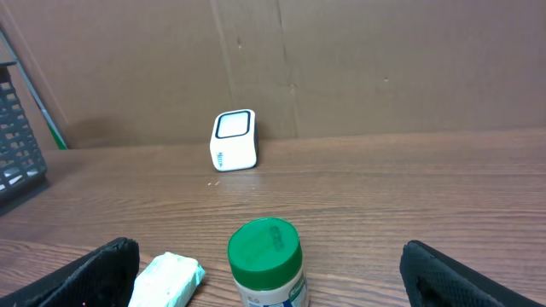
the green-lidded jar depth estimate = 24.1 cm.
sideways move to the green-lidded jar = Left: 0.6 cm.
